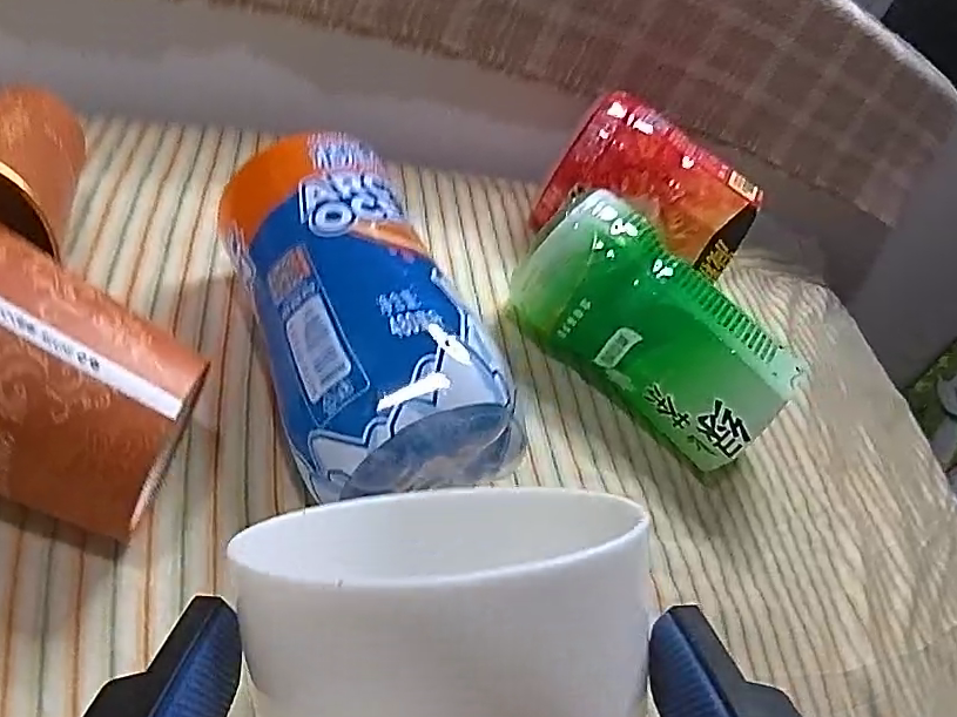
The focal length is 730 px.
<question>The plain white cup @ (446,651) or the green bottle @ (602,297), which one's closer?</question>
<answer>The plain white cup</answer>
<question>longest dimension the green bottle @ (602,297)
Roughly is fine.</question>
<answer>11 cm</answer>
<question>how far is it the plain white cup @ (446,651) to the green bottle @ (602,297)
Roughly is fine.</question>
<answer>21 cm</answer>
